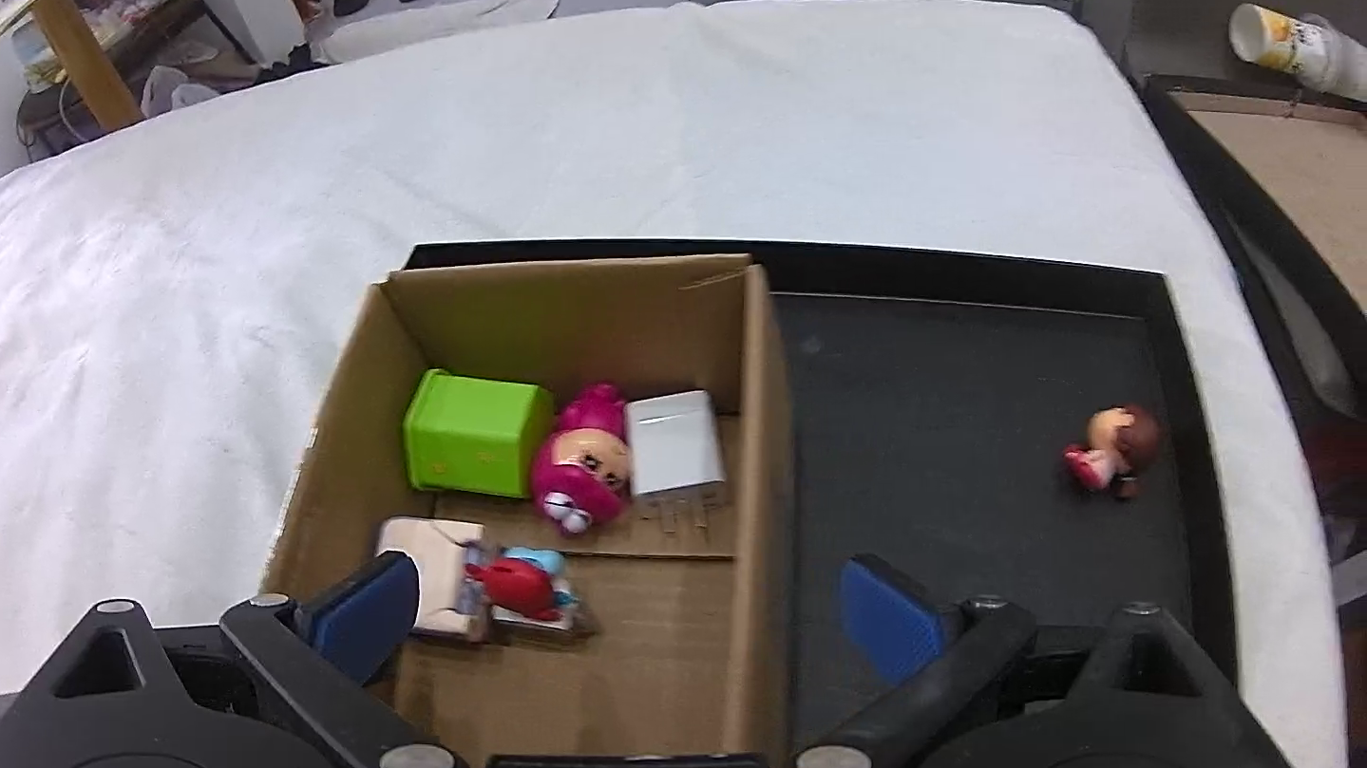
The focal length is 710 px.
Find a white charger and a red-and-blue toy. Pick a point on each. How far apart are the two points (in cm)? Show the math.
White charger: pixel (676, 443), depth ≈ 26.4 cm
Red-and-blue toy: pixel (522, 585), depth ≈ 21.7 cm
Difference across the image ≈ 6.6 cm
Depth difference = 26.4 - 21.7 = 4.7 cm
Distance = sqrt(difference across the image^2 + depth difference^2) = sqrt(6.6^2 + 4.7^2) = 8.1 cm
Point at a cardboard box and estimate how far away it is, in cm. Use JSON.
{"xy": [758, 484], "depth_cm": 18.2}
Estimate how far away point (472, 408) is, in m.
0.258
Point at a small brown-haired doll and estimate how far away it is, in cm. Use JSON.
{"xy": [1116, 448], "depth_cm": 23.1}
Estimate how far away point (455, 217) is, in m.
0.415
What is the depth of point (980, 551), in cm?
24.6
